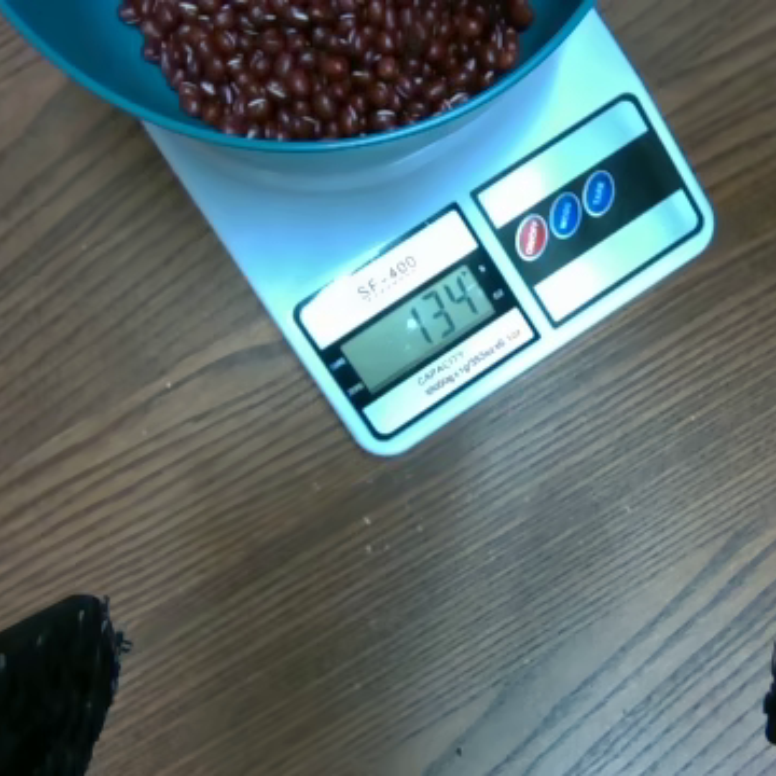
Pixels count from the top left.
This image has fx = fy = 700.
Question: Determine the axial distance between the fingertips and the display at pixel x=434, y=320. (Unit: centimetres) Format: JSON
Answer: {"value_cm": 16.3}

Question: Would a 30 cm advance of the TCP along its approach vector fall short of the white scale at pixel x=434, y=266? Format: JSON
Answer: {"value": false}

Question: Is the white scale at pixel x=434, y=266 left or right of the gripper, and by how much (centimetres)? Format: JSON Positive means right.
Answer: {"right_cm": -0.8}

